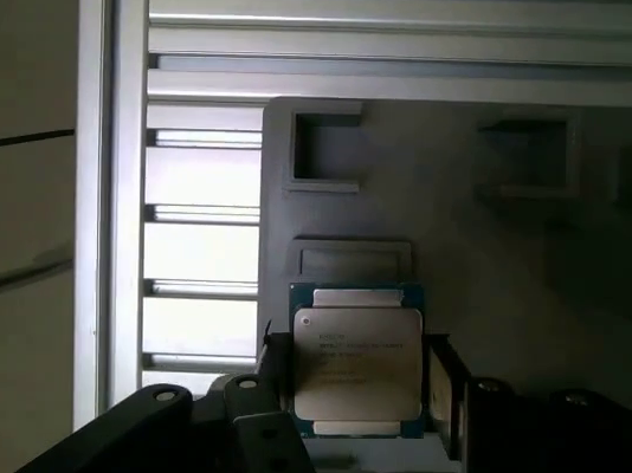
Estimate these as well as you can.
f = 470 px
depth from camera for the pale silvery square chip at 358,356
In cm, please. 15.3 cm
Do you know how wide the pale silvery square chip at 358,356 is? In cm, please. 4.1 cm
